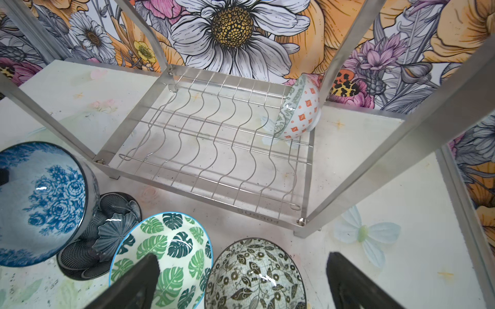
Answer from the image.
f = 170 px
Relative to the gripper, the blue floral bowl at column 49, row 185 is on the left.
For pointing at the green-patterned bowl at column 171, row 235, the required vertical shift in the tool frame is down.
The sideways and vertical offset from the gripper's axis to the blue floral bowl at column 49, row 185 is 0.24 m left and 0.03 m down.
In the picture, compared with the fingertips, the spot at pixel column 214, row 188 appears higher.
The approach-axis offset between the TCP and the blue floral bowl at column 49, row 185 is 0.12 m.
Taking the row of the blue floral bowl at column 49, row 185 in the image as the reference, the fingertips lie below it.
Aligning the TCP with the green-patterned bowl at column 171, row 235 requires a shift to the left.
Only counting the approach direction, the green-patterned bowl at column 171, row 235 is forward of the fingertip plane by 0.13 m.
